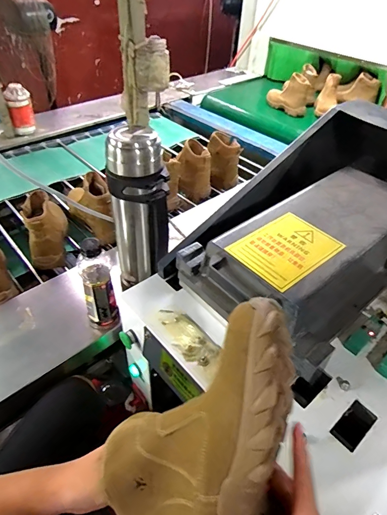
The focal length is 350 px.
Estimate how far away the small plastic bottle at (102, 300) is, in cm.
75.7
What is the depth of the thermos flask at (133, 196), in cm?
72.0
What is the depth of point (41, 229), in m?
0.907
